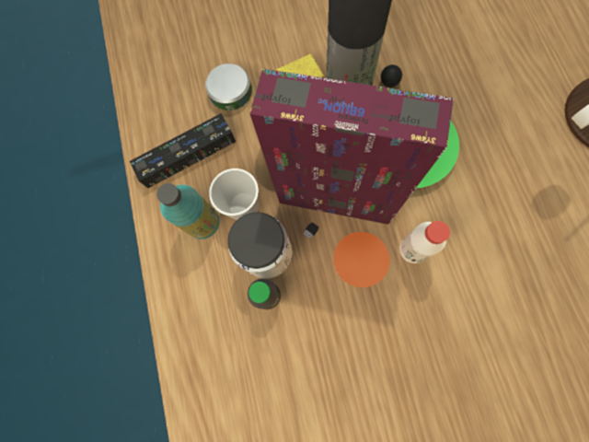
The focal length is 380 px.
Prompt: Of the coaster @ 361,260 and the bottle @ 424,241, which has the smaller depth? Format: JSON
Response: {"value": "bottle"}

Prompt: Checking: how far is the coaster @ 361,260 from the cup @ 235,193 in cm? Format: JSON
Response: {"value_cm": 24.9}

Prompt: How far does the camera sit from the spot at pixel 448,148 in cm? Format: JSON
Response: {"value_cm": 66.5}

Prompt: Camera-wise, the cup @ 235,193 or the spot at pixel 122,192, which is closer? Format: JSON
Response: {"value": "cup @ 235,193"}

